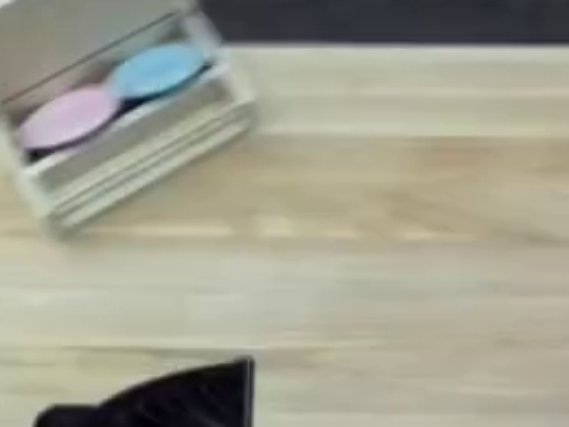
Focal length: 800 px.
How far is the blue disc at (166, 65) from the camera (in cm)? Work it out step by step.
True size ≈ 7.4 cm
Edge pixels: (114, 92), (198, 50)
Apparent size = √((198 - 114)² + (92 - 50)²) = 94 px
Depth = focal length · true size / apparent size = 800 · 7.4 / 94 = 63.0 cm
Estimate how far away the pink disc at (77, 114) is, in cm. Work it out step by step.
True size ≈ 7.7 cm
Edge pixels: (23, 142), (113, 96)
Apparent size = √((113 - 23)² + (142 - 96)²) = 101 px
Depth = focal length · true size / apparent size = 800 · 7.7 / 101 = 61.0 cm
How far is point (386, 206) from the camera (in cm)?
61.8
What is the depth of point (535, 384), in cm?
57.1
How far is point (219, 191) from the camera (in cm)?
63.0
